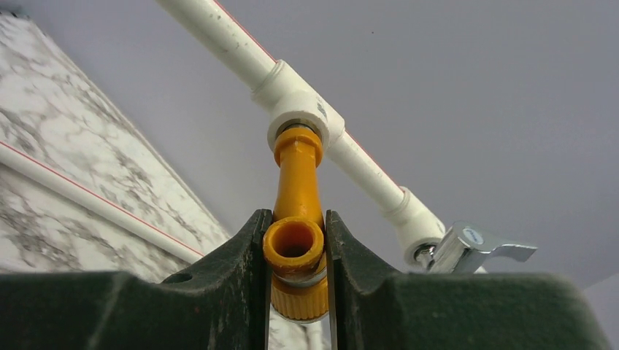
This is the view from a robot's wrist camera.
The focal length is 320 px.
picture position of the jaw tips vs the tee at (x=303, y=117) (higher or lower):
lower
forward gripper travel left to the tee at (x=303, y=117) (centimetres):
6
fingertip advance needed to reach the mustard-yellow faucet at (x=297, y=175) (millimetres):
13
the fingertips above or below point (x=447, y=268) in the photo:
above
